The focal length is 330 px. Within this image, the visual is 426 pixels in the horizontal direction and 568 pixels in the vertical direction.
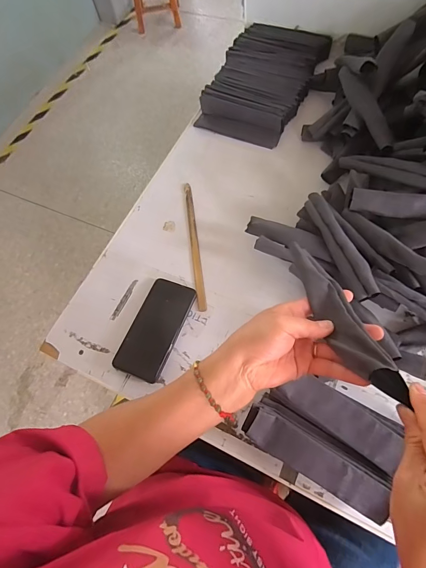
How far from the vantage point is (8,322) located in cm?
149.9

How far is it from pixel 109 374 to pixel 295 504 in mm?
385

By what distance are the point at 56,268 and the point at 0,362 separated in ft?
1.544

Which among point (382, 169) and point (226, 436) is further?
point (382, 169)

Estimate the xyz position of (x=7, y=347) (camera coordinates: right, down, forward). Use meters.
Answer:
(-0.898, 0.277, 1.427)

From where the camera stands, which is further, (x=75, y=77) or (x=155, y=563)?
(x=75, y=77)

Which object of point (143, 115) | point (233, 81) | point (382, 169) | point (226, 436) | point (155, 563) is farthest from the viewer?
point (143, 115)

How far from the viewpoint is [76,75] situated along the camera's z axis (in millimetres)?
2114

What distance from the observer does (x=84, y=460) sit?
1.045 feet

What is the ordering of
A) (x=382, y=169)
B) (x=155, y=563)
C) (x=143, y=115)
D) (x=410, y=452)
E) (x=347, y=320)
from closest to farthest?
(x=155, y=563)
(x=410, y=452)
(x=347, y=320)
(x=382, y=169)
(x=143, y=115)

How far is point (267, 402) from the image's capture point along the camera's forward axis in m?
0.448

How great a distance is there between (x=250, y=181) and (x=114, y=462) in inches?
20.87

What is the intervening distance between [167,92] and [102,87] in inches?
15.62

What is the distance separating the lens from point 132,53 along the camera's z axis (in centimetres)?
203.1

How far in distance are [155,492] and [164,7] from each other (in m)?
2.809

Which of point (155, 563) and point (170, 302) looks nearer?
point (155, 563)

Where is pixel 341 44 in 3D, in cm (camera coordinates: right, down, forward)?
(29.2, -54.2, 73.9)

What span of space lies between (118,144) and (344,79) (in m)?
1.545

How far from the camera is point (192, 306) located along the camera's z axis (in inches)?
21.51

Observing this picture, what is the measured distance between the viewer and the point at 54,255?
5.132 ft

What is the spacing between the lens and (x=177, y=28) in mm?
2224

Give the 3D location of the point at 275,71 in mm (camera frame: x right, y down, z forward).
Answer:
(134, -454, 698)

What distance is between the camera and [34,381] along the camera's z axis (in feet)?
4.336
